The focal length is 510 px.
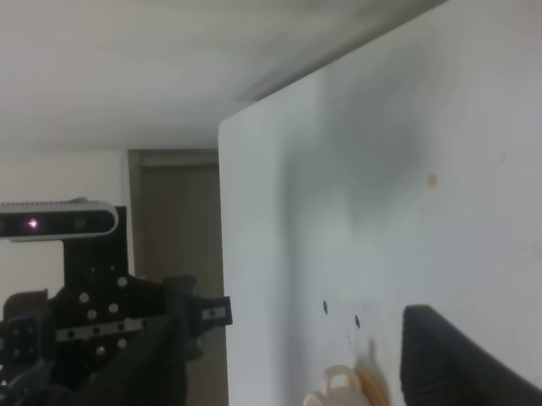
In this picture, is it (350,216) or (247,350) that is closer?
(350,216)

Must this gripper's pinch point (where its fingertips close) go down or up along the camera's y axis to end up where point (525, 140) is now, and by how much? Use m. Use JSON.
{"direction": "up", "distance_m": 0.059}

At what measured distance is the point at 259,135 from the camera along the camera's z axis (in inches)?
23.36

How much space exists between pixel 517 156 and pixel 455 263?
2.92 inches

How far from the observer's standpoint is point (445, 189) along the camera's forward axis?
0.30 metres

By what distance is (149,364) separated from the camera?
9.3 centimetres

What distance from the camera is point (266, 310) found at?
0.60m

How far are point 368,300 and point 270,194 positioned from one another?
217 millimetres

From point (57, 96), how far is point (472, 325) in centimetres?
45.1

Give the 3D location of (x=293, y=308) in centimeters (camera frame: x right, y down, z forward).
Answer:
(2.1, 10.5, 52.1)

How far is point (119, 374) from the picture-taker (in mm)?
91

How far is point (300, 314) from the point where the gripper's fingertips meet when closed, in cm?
39.5

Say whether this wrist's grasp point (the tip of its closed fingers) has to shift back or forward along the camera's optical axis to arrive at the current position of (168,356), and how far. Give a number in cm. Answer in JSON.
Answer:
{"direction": "back", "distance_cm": 2.2}

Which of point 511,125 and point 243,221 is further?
point 243,221

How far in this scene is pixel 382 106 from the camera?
355 millimetres

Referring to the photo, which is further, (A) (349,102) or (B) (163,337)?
(A) (349,102)

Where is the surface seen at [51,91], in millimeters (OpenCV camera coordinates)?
(-221, -112, 519)

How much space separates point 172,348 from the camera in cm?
10.2

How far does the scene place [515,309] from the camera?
0.25m

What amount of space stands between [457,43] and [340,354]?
0.26 meters

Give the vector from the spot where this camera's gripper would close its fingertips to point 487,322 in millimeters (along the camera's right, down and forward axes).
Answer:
(109, 32, 151)

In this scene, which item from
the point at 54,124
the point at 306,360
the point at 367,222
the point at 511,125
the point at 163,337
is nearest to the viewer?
the point at 163,337

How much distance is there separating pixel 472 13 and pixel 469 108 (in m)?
0.05

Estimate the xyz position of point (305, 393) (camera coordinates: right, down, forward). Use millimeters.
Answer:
(31, 184, 503)

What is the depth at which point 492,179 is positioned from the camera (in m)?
0.26

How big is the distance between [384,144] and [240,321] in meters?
0.42

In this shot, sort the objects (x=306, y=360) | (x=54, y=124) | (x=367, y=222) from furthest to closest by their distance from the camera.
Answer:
(x=54, y=124) → (x=306, y=360) → (x=367, y=222)
